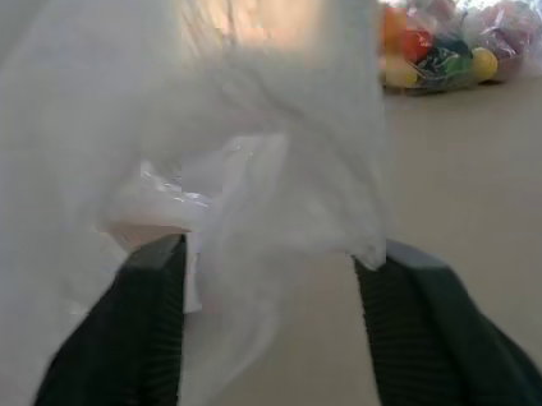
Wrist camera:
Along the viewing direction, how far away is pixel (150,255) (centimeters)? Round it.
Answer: Roughly 8 cm.
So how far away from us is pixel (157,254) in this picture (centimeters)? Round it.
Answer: Roughly 8 cm.
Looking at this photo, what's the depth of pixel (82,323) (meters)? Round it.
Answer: Roughly 0.07 m.
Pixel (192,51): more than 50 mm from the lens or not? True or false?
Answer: True.
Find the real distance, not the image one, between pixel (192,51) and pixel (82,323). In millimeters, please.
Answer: Roughly 64 mm.
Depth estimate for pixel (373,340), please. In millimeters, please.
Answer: Roughly 89 mm.
